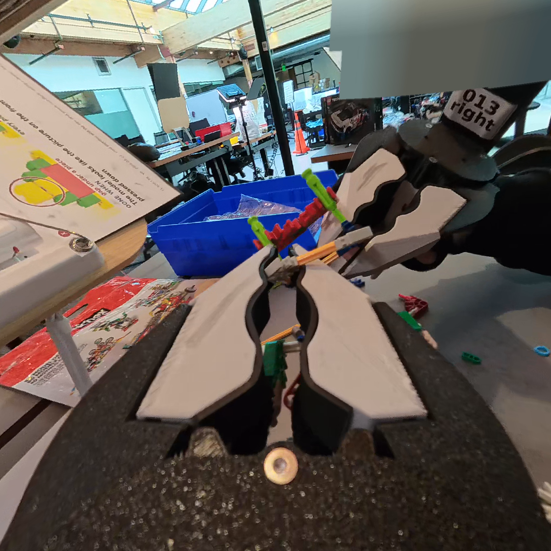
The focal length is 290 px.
Q: Work out how far the spot at pixel (447, 281) is from the blue plastic bin located at (226, 229). Give it in cm. Round it.
A: ~30 centimeters
Q: Find the distance between the spot at pixel (332, 299) and the spot at pixel (400, 205). Give it in cm. Round it.
A: ~13 centimeters
Q: Camera-to-spot at pixel (400, 205) range (cm)? Round it.
A: ~20 centimeters
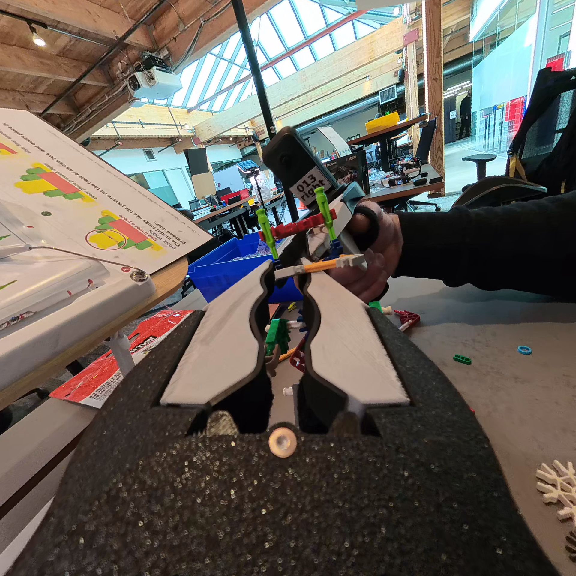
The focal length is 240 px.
Q: Work out how far the open instruction booklet located at (93, 199) is from the spot at pixel (35, 24). Give it in cm. Round it.
A: ~512 centimeters
Q: Find the distance between the red printed box sheet located at (96, 370) and the small green link located at (462, 359). Give it in cm. Round it.
A: ~55 centimeters
Q: Camera-to-small green link located at (462, 359) range (cm)? Round it.
A: ~24 centimeters
